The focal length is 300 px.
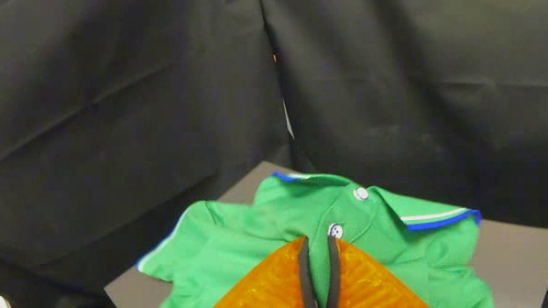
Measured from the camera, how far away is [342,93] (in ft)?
2.555

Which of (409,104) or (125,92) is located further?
(409,104)

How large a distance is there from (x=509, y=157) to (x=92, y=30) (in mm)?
1076

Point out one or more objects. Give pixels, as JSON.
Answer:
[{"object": "green polo shirt", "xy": [414, 243]}, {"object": "grey board", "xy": [516, 266]}]

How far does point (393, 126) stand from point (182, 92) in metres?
0.568

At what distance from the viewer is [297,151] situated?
3.151 feet

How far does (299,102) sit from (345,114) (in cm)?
14.1

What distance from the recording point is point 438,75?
1.987ft

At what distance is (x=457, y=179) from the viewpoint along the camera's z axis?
736 millimetres

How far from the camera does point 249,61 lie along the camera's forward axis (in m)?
0.754

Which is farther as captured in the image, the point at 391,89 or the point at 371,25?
the point at 391,89

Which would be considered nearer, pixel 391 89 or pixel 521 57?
pixel 521 57

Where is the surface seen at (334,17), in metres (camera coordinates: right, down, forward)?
(0.140, -0.386, 0.650)

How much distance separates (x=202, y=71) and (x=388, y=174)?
64.4cm

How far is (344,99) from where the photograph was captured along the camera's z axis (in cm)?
78.6

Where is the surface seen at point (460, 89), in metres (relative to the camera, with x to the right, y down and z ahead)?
(0.444, -0.168, 0.589)

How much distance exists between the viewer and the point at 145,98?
0.636 meters

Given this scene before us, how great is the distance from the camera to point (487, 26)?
0.458 m
